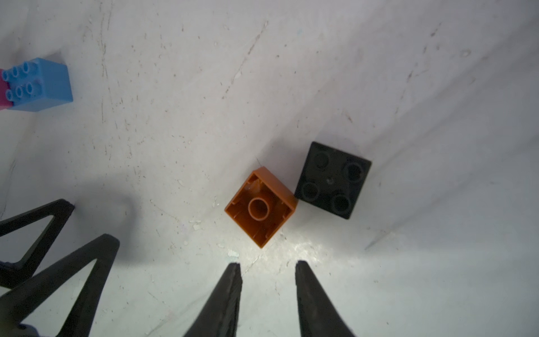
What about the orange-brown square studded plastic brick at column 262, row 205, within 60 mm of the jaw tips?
yes
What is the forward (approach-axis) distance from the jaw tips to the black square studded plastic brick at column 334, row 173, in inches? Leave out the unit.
1.0
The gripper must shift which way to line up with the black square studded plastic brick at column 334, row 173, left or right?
right
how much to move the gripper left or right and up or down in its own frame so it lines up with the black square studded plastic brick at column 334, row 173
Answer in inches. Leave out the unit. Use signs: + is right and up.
[1.4, 1.6]
